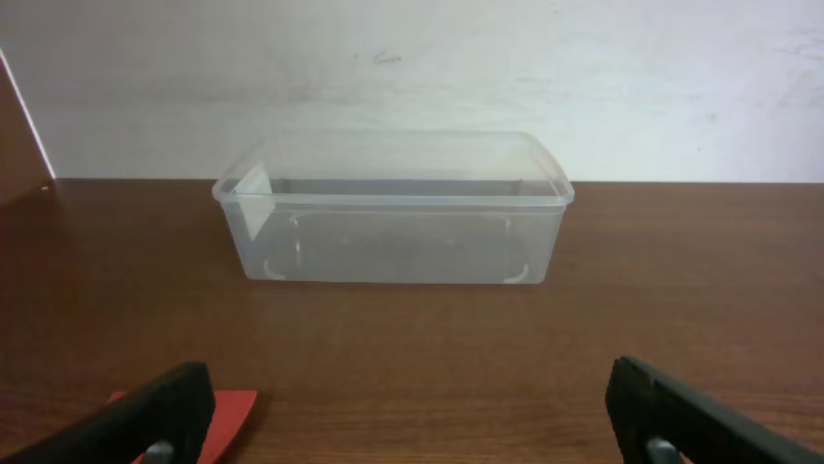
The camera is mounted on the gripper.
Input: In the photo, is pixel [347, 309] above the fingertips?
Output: Yes.
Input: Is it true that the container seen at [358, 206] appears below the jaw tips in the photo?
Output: No.
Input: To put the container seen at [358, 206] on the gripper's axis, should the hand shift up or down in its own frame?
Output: Down.
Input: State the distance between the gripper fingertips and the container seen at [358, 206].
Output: Approx. 27.0 cm.
